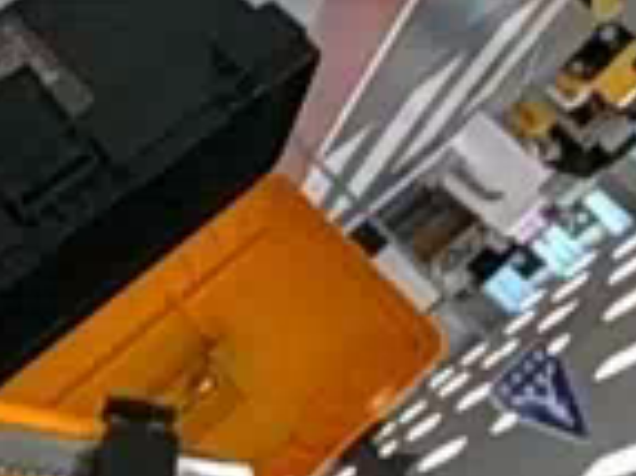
> I'd like the distance from the camera to the surface at (246, 64). Use a full sentence.
The camera sees the surface at (246, 64) at a depth of 21.6 inches.
> Please compute the straight-line distance between the surface at (206, 309) and the surface at (157, 144). Use a full sentence.
As the crow flies, the surface at (206, 309) to the surface at (157, 144) is 8.7 inches.
> the surface at (157, 144) further from lens than the surface at (384, 28)
no
> Work out how far the surface at (571, 242) is from the camera's viewpoint. Use a full sentence.
The surface at (571, 242) appears at a camera distance of 386.4 inches.
> What is the depth value of the surface at (237, 402)? Use a full sentence.
The distance between the lens and the surface at (237, 402) is 27.3 inches.
